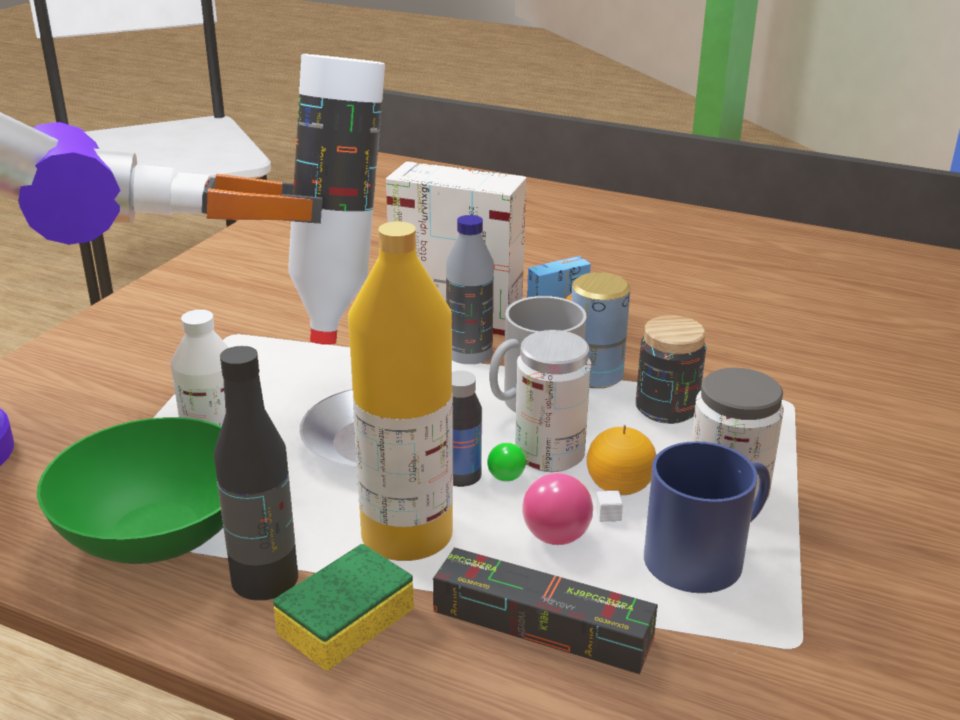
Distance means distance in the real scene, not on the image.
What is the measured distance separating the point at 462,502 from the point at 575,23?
4674mm

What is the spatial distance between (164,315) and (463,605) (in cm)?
69.2

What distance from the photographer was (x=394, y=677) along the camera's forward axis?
0.887 m

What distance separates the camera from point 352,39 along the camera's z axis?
5441mm

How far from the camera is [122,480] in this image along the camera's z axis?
1082 mm

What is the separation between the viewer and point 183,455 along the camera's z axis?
3.603 feet

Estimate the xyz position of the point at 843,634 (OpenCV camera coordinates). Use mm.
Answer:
(309, 233, 933)

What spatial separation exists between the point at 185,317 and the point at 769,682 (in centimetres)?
63.6

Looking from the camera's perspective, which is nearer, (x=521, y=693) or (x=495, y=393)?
(x=521, y=693)

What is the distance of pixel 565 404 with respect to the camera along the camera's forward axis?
3.568 feet

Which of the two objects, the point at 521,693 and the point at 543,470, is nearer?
the point at 521,693

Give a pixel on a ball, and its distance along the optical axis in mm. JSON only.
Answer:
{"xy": [557, 509], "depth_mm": 993}

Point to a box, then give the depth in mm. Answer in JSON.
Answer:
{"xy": [546, 609], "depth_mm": 899}

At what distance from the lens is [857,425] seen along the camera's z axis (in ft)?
3.990

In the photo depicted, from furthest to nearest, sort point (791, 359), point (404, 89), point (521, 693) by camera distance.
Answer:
1. point (404, 89)
2. point (791, 359)
3. point (521, 693)

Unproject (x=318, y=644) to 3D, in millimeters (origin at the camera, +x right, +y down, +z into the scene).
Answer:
(-129, 228, 881)

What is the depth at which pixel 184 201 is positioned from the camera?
112.9 centimetres

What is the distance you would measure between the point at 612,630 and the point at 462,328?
0.509 metres

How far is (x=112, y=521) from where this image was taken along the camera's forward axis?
105.0 cm
